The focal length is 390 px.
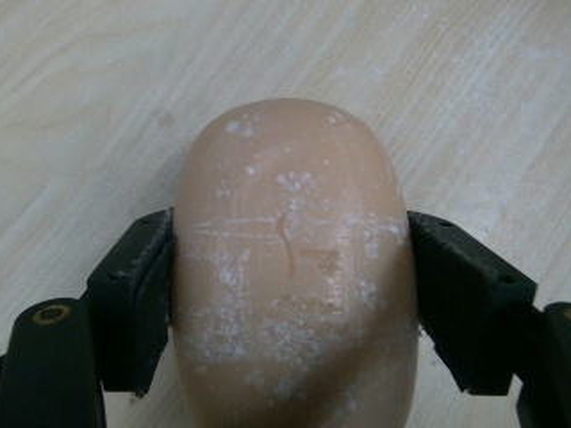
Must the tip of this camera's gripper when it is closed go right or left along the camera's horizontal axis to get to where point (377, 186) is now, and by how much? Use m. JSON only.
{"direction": "right", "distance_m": 0.018}

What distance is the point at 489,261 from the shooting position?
3.01 inches

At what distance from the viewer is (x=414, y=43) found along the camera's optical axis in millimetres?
144

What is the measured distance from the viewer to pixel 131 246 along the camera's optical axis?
0.252 ft

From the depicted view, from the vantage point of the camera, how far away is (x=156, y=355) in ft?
0.254

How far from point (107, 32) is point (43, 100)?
0.107ft

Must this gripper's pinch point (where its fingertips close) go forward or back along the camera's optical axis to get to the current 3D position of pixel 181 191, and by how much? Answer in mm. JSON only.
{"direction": "back", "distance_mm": 26}

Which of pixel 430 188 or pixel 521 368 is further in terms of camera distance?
pixel 430 188

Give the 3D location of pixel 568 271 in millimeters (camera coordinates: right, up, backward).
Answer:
(92, -19, -134)

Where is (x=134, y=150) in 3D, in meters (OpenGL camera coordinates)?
(-0.050, 0.021, -0.123)

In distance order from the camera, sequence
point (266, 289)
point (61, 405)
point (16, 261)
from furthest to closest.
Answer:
point (16, 261)
point (266, 289)
point (61, 405)

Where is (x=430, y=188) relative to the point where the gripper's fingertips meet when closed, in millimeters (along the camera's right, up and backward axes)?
(47, 15, -21)

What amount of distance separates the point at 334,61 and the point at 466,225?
72 mm

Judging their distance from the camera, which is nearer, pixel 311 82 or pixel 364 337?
pixel 364 337

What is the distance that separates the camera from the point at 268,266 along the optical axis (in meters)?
0.073

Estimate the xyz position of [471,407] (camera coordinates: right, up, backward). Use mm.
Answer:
(56, -59, -121)

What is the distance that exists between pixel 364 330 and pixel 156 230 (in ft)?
0.157

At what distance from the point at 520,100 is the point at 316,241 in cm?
11.4

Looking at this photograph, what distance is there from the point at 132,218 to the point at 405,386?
3.52 inches

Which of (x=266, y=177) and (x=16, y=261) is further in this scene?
(x=16, y=261)

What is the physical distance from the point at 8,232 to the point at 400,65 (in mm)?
144

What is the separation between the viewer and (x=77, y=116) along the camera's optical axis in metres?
0.123

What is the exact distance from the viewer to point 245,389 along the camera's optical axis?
0.228 feet

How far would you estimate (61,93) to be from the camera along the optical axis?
4.88 inches

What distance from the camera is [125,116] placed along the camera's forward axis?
0.411 feet

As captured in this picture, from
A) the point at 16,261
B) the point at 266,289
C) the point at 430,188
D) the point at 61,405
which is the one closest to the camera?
the point at 61,405

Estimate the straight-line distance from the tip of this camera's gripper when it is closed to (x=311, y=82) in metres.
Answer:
0.057
